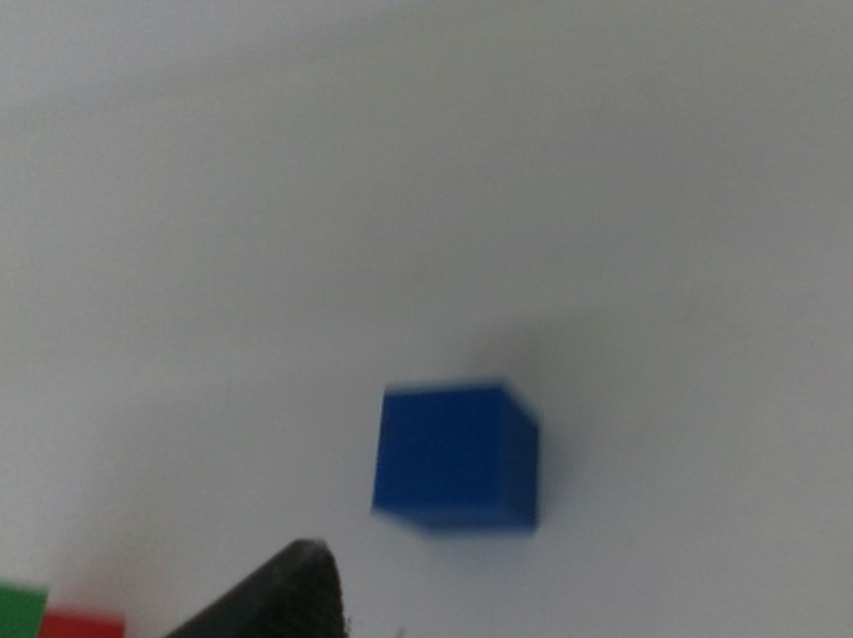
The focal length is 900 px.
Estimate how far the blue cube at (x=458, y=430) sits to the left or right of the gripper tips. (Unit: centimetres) 4.7 cm left.
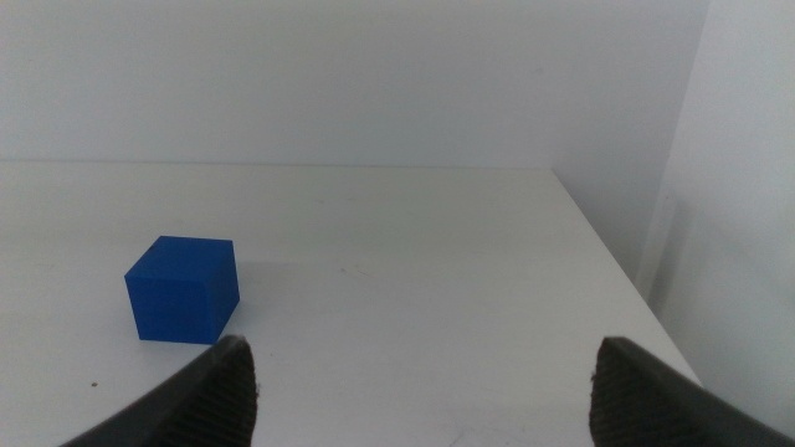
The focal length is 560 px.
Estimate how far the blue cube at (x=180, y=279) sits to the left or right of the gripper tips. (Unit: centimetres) 14.0 cm left.
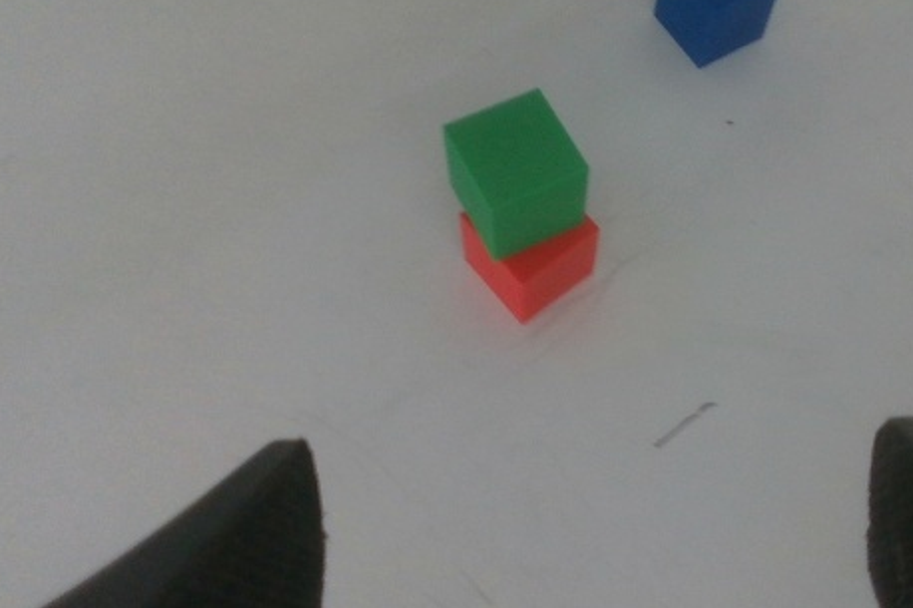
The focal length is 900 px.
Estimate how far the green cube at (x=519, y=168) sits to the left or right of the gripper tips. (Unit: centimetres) 2.8 cm left.
